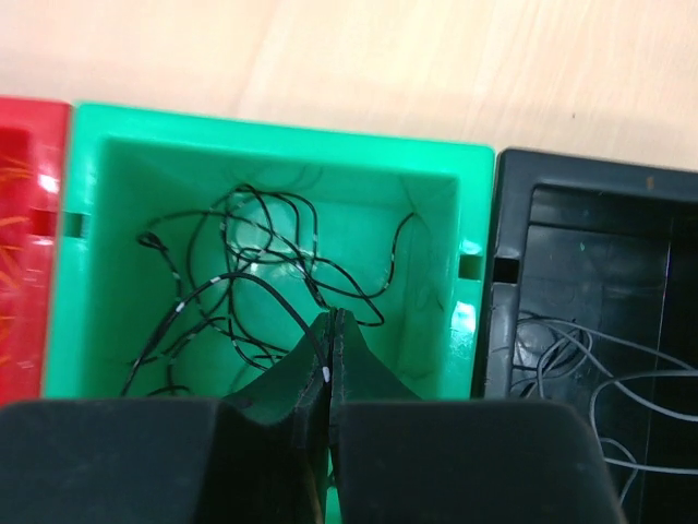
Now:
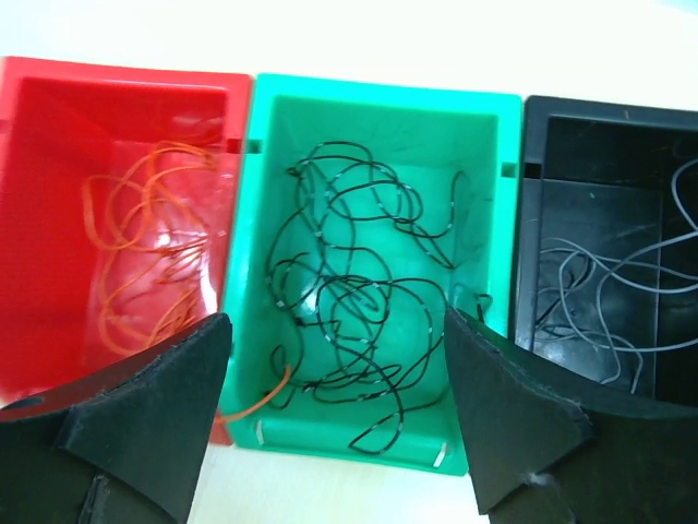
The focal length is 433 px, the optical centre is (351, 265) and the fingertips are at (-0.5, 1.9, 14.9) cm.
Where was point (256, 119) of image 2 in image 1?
[77, 178]
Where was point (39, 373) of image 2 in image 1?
out of view
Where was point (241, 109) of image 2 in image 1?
[54, 158]
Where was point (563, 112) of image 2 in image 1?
[556, 177]
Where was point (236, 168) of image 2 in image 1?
[47, 260]
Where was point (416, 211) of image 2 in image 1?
[345, 265]
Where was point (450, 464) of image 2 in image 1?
out of view
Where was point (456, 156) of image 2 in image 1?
[407, 199]
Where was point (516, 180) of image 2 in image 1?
[480, 284]
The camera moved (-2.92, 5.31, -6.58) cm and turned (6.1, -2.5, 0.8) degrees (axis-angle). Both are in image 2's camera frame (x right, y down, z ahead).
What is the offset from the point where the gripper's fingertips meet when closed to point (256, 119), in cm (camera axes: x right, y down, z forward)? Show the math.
Same point in image 1: (77, 178)
Lens distortion: small
Corrected for the turn = (77, 178) rotated by (-6.1, 2.5, -0.8) degrees = (106, 230)
Parallax in x = 106 − 256 = -150 px
Pixels from centre = 106 − 351 = -245 px
Depth = (focal length × move right − pixels from centre × move ahead) ÷ parallax = (433 × (-2.92) − (-245) × (-6.58)) ÷ (-150) = (-1264.36 − 1612.1) ÷ (-150) = -2876.46 ÷ (-150) = 19.2 cm
Right of the camera = (x − centre x) × depth ÷ focal length = (256 − 351) × 19.2 ÷ 433 = -4.2 cm
Down from the camera = (y − centre y) × depth ÷ focal length = (119 − 265) × 19.2 ÷ 433 = -6.5 cm
From the fingertips = (right, down, depth) − fingertips = (-4.2, -6.5, 19.2) − (-0.5, 1.9, 14.9) = (-3.7, -8.4, 4.3) cm
Between the fingers? no
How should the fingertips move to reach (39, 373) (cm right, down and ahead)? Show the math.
Same point in image 1: out of view, so can't triangulate
Estimated depth ≈ 22.2 cm
Right of the camera ≈ -16.2 cm
Down from the camera ≈ 5.7 cm
From the fingertips = (right, down, depth) − fingertips = (-16.2, 5.7, 22.2) − (-0.5, 1.9, 14.9) = (-15.7, 3.8, 7.3) cm
Between the fingers? no
